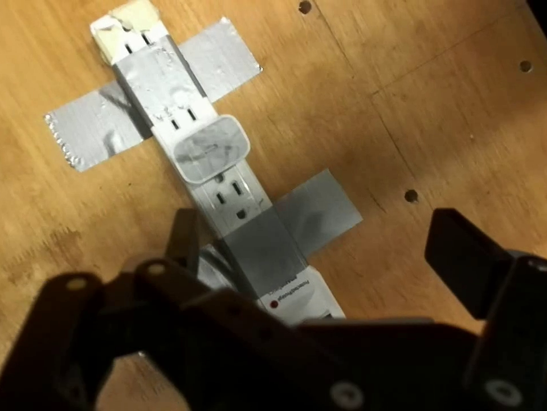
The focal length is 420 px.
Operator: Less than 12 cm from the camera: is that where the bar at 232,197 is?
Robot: No
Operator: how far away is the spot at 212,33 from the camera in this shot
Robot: Around 30.4 cm
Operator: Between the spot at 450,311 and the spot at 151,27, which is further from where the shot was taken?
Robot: The spot at 450,311
